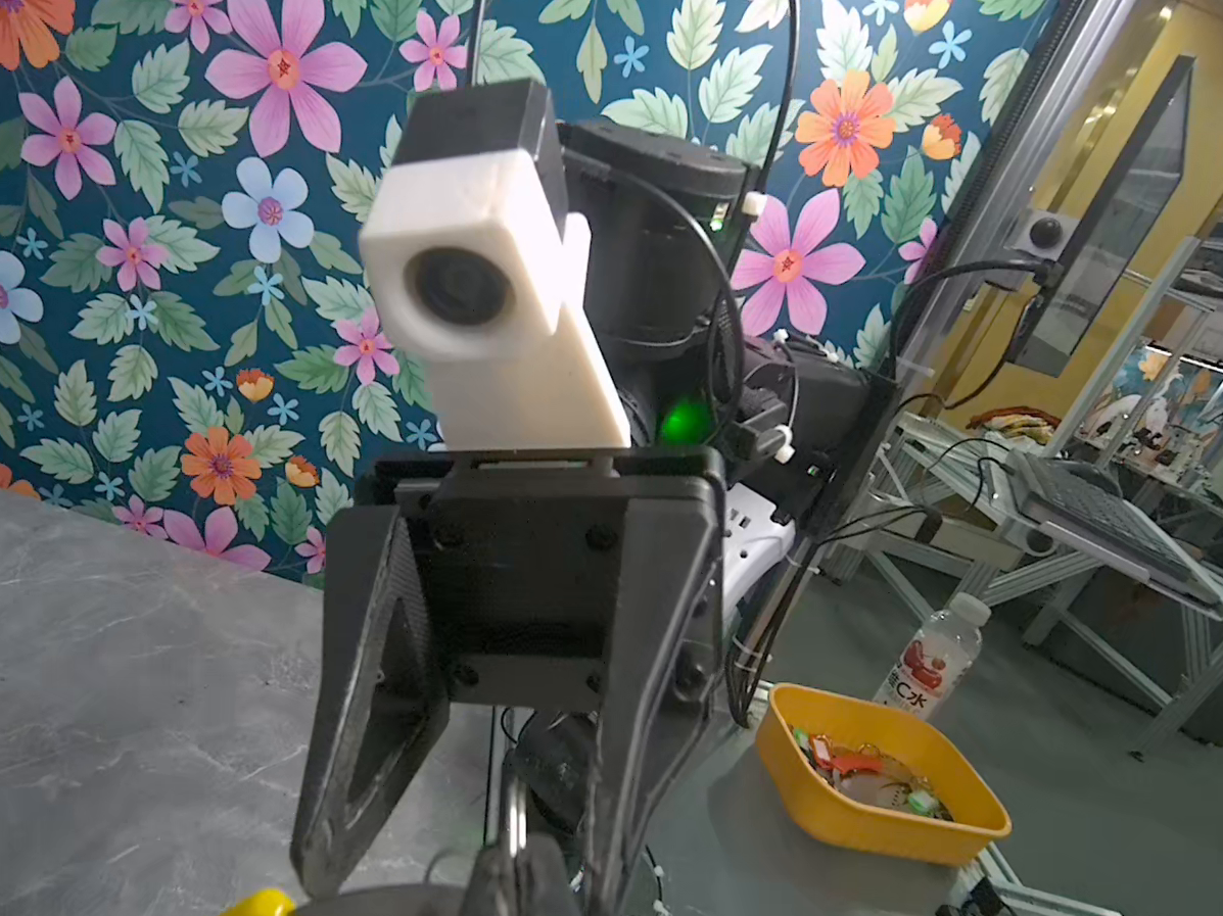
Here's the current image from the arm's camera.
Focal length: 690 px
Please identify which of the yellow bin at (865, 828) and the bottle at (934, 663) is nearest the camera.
yellow bin
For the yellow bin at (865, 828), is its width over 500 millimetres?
no
